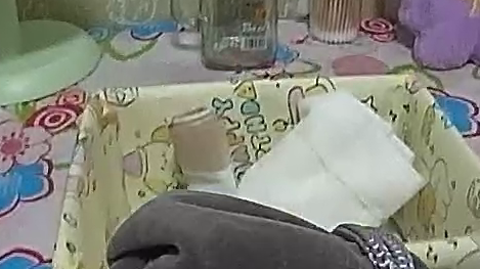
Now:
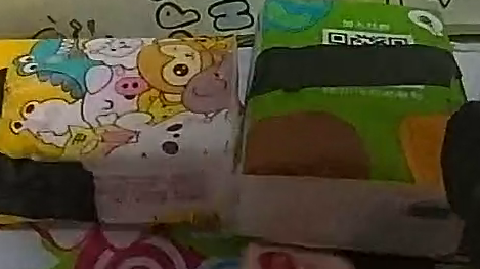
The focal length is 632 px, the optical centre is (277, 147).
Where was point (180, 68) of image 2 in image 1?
out of view
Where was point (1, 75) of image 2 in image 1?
out of view
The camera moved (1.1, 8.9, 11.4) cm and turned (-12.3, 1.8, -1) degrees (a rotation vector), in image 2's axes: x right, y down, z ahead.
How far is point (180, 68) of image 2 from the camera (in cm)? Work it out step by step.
In image 1: out of view, so can't triangulate
Depth by eye: about 14.7 cm
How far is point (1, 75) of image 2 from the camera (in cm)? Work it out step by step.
In image 1: out of view, so can't triangulate
Depth by eye: about 14.2 cm
